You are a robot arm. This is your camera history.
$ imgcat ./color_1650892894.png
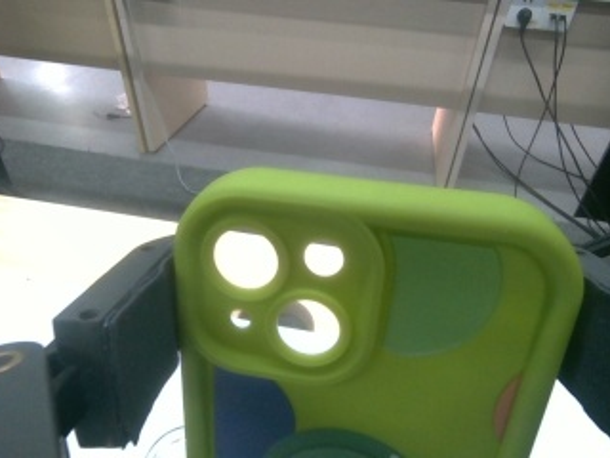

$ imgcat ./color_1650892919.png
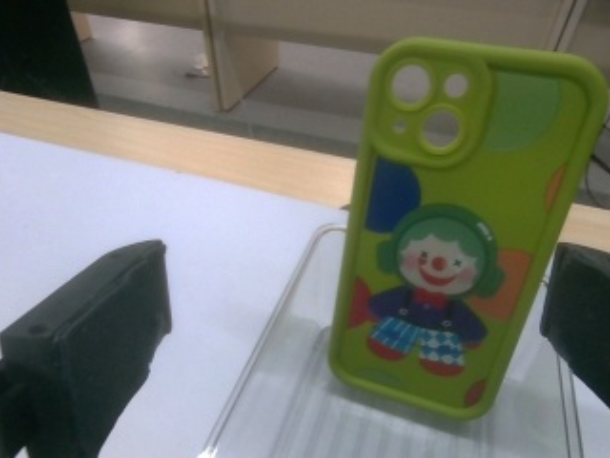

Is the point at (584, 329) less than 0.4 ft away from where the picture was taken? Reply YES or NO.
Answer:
YES
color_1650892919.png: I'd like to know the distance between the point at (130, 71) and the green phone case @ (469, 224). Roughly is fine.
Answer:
7 ft or so.
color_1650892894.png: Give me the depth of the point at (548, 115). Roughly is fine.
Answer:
Its depth is about 4 ft.
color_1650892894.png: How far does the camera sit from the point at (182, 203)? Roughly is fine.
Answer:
It's roughly 5 ft from the lens.
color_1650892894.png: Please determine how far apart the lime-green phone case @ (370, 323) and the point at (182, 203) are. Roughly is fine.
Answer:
Roughly 5 ft in a straight line.
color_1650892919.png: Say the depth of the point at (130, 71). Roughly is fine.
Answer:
I'd say 7 ft.
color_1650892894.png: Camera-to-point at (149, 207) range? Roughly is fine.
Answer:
The camera is 5 ft from the point at (149, 207).
